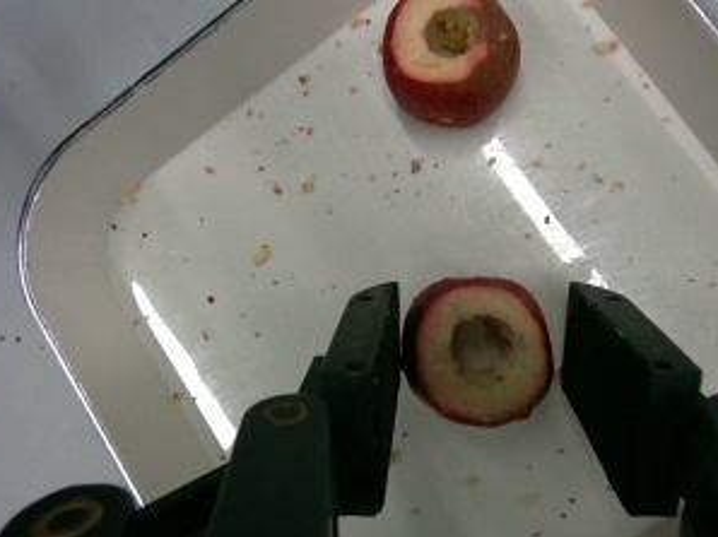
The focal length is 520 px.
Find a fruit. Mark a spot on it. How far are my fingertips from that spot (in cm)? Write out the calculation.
Where the fingertips would meet: at (478, 328), depth ≈ 11.2 cm
Fruit: at (451, 42), depth ≈ 10.4 cm
Forward = object depth − fingertip depth = 10.4 − 11.2 = -0.8 cm
Right of the fingertips ≈ -0.6 cm
Down from the fingertips ≈ -5.8 cm
Distance = √(forward² + right² + down²) = √((-0.8)² + (-0.6)² + (-5.8)²) = 5.9 cm
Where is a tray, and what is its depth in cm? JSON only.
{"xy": [249, 196], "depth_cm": 12.7}
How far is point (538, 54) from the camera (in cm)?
11.9
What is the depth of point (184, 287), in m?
0.13
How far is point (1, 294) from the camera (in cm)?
13.9
